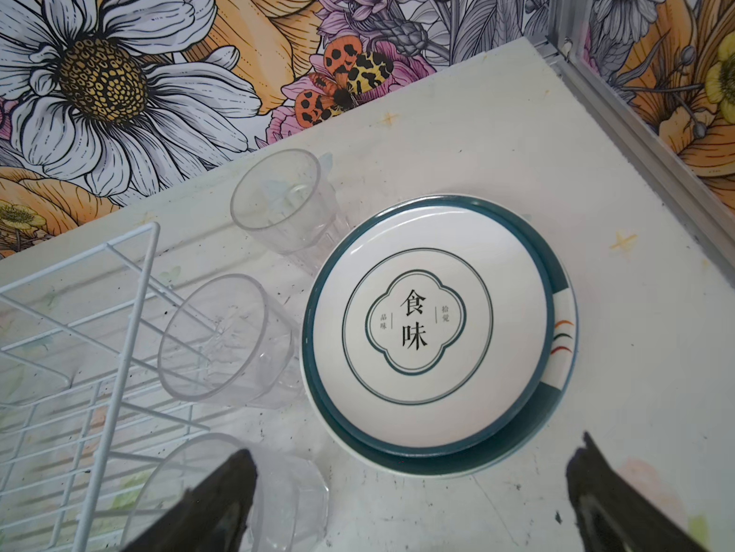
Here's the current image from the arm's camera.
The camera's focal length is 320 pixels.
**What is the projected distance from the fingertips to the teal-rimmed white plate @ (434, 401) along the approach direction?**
0.096m.

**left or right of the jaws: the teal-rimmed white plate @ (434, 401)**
Right.

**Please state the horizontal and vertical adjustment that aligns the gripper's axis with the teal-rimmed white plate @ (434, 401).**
0.018m to the right, 0.073m down.

